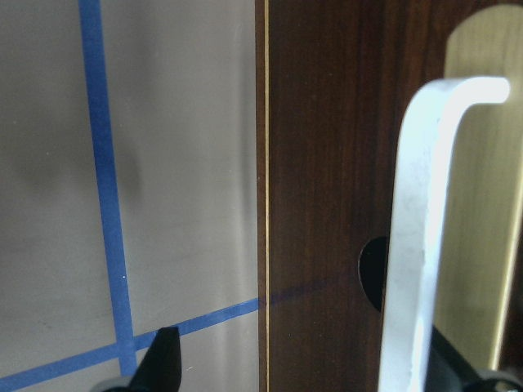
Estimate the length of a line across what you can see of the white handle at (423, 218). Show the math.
Actual size ≈ 9.7 cm
Edges: (379, 374), (464, 78)
Size in pixels = √((464 - 379)² + (374 - 78)²) = 308 px
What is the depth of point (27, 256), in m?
0.194
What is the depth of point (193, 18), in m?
0.216
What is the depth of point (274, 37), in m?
0.221
